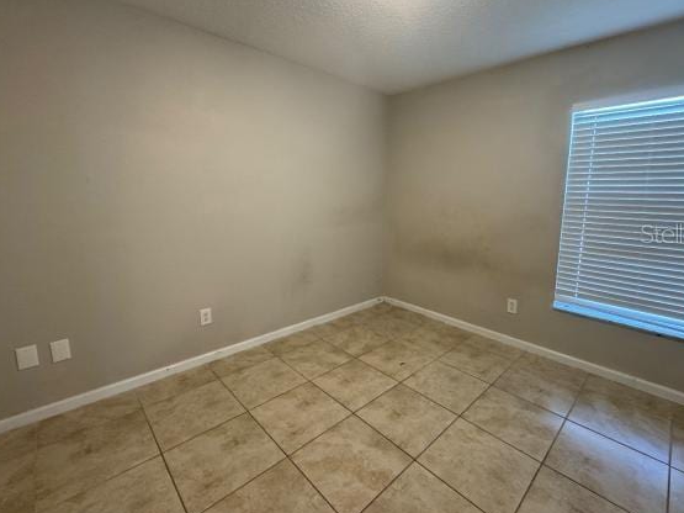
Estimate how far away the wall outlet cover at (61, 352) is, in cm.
170.3
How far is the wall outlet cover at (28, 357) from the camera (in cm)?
161.6
